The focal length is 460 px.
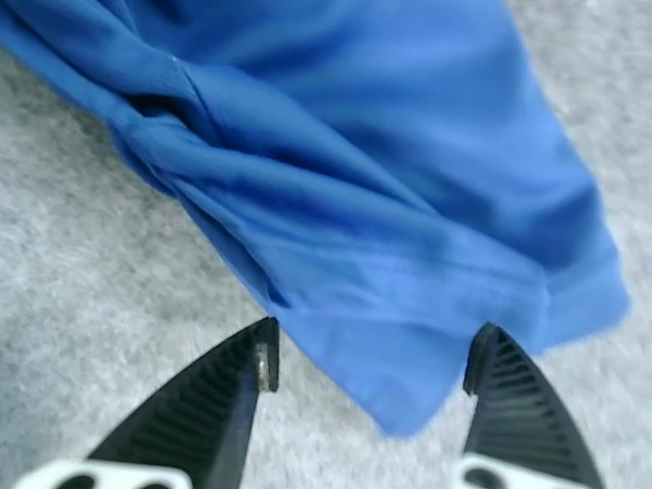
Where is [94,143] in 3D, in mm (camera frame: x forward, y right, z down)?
(139, -72, -31)

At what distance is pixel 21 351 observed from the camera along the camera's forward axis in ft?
0.48

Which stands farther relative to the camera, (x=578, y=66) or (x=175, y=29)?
(x=578, y=66)

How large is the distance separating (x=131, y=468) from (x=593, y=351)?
200 mm

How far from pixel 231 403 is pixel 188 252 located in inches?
2.82

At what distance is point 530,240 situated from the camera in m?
0.16

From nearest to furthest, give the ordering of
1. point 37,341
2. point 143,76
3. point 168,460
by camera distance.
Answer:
1. point 168,460
2. point 143,76
3. point 37,341

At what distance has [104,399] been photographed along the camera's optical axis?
0.16 metres

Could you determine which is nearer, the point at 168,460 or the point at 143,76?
the point at 168,460

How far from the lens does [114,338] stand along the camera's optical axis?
15.3cm

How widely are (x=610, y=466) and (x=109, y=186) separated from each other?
25.6 cm

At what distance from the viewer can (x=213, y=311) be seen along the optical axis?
16.0cm

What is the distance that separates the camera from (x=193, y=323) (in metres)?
0.16

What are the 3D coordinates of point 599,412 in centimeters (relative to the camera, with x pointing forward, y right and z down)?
(21.6, 12.5, 7.8)

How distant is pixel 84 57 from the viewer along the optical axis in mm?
126

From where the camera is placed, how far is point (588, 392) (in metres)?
0.21

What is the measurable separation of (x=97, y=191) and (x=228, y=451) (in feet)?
0.31

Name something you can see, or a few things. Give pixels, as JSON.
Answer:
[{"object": "blue shirt", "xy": [387, 204]}]
